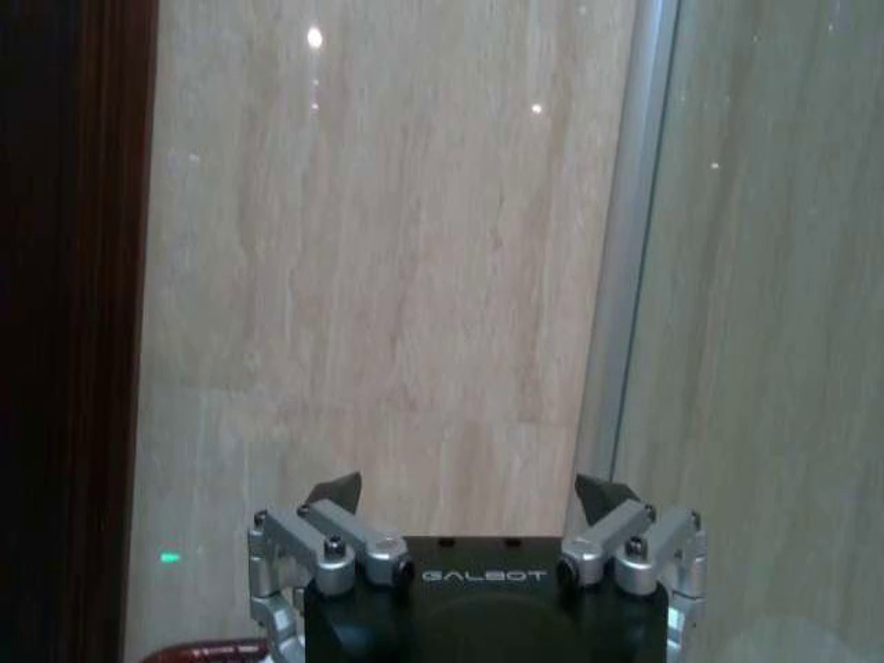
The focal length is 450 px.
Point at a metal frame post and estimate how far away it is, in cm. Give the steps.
Location: (622, 276)
Opposite edges: (605, 234), (646, 240)
Size in the image = √((646 − 605)² + (240 − 234)²) = 41 px
Actual size ≈ 4.9 cm
Distance = focal length × actual size ÷ size in the image = 450 × 4.9 ÷ 41 = 53.8 cm
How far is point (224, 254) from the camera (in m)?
0.456
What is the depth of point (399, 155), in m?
0.496
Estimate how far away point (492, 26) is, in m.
0.510
